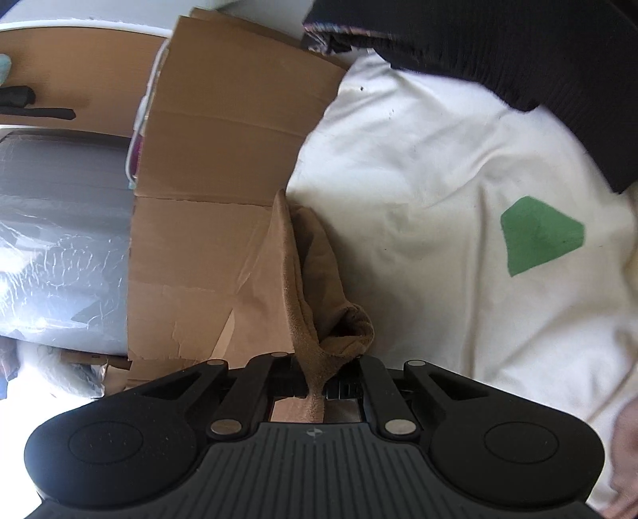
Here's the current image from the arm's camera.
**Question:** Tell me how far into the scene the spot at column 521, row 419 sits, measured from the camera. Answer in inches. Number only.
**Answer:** 2.1

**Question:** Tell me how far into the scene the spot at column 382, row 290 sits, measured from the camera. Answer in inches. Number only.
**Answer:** 8.7

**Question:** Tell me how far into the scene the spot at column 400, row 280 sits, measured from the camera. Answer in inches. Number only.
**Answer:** 8.2

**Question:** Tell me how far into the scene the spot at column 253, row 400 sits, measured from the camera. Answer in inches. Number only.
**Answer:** 2.7

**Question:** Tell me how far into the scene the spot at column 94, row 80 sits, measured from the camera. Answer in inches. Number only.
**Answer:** 16.2

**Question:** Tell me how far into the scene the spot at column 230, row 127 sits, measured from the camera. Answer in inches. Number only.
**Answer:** 12.8

